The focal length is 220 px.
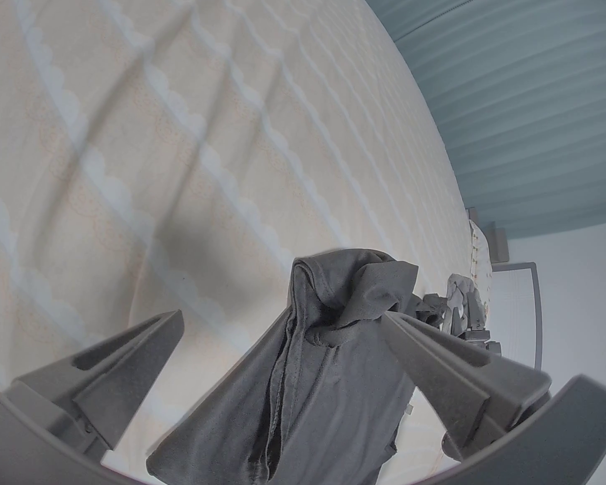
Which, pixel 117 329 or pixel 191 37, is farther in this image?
pixel 191 37

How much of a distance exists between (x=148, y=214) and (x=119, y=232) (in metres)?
0.022

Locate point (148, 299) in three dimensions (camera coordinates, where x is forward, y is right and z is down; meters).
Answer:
(0.116, -0.096, 0.039)

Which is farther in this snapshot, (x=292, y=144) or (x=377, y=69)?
(x=377, y=69)

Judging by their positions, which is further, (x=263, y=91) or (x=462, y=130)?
(x=462, y=130)

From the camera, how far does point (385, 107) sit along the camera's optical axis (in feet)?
1.351

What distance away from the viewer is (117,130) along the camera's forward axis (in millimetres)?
98

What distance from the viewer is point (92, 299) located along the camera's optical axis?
0.092 m

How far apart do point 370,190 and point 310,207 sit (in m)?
0.135

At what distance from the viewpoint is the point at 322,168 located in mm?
237

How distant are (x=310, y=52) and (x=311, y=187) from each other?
8.67 inches

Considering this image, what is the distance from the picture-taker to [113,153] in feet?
0.323

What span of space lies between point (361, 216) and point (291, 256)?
0.132 metres

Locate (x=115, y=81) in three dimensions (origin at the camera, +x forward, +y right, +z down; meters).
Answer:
(0.090, -0.131, -0.109)

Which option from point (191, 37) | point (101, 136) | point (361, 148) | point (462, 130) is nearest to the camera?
point (101, 136)

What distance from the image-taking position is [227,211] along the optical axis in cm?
15.7

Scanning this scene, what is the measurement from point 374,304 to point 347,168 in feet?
0.573

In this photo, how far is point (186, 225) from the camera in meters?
0.135

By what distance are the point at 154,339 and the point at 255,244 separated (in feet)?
0.369

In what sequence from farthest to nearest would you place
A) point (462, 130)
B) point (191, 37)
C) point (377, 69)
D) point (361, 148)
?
point (462, 130) > point (377, 69) > point (361, 148) > point (191, 37)

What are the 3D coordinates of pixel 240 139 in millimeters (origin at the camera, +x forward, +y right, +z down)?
(165, -53, -87)

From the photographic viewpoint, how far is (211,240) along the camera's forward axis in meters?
0.148

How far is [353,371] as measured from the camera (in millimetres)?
251
